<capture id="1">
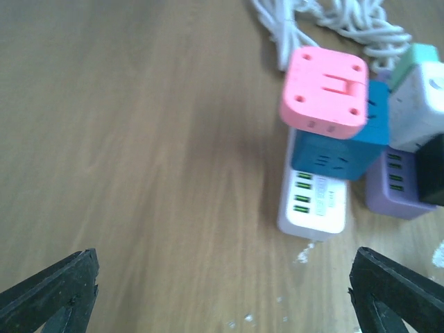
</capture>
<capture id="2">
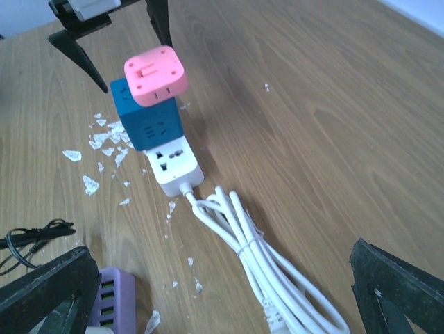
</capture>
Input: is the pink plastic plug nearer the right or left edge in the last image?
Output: Left.
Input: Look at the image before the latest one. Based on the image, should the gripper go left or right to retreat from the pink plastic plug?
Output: Left.
